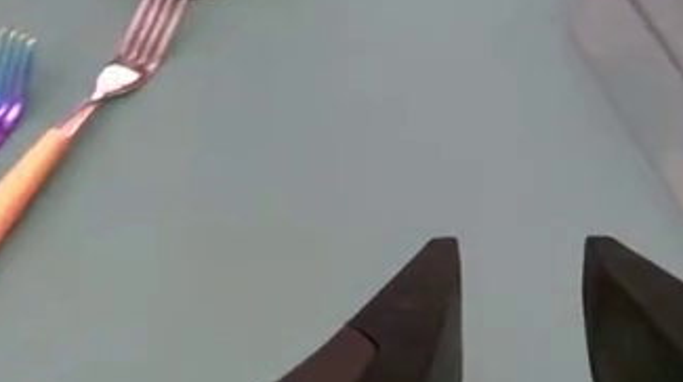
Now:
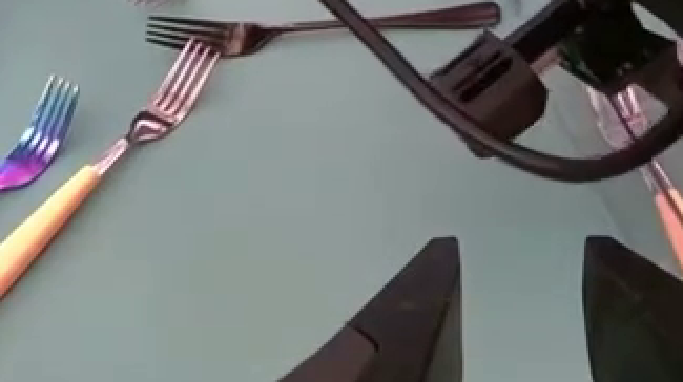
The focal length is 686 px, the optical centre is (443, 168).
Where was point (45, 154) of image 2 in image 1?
[5, 119]
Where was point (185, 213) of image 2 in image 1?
[167, 173]
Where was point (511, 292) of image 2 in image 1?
[533, 237]
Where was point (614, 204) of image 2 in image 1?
[640, 131]
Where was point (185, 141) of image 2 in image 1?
[161, 95]
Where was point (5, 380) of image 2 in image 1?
out of view
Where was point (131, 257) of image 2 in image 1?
[111, 226]
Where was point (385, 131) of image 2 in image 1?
[380, 67]
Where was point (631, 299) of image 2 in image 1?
on the gripper
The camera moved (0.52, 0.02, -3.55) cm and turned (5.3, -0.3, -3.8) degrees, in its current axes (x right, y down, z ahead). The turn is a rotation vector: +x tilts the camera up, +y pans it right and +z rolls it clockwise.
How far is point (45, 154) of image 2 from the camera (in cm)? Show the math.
In image 1: (5, 119)
Lens distortion: small
Corrected for the turn = (5, 119) rotated by (-5.3, 0.3, 3.8) degrees = (14, 154)
Shift in x = 14 − 45 = -31 px
Pixels from centre = 14 − 443 = -429 px
Depth = (focal length × move right − pixels from centre × move ahead) ÷ shift = (686 × 0.52 − (-429) × (-3.55)) ÷ (-31) = (356.72 − 1522.95) ÷ (-31) = -1166.23 ÷ (-31) = 37.6 cm
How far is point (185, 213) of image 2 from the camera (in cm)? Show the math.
In image 1: (167, 173)
Lens distortion: small
Corrected for the turn = (167, 173) rotated by (-5.3, 0.3, 3.8) degrees = (168, 218)
Shift in x = 168 − 185 = -17 px
Pixels from centre = 168 − 443 = -275 px
Depth = (focal length × move right − pixels from centre × move ahead) ÷ shift = (686 × 0.52 − (-275) × (-3.55)) ÷ (-17) = (356.72 − 976.25) ÷ (-17) = -619.53 ÷ (-17) = 36.4 cm
